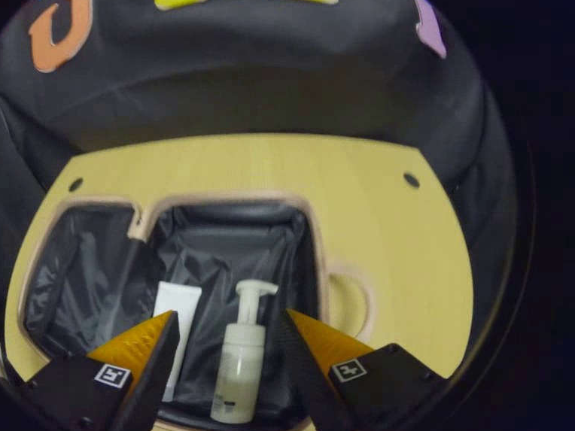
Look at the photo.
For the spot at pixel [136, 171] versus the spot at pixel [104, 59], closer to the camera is the spot at pixel [104, 59].
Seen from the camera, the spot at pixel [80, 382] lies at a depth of 0.040 m.
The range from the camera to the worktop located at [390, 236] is 0.404 m.
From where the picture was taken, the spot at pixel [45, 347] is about 0.162 m away.
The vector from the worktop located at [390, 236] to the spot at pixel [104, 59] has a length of 0.632 m.
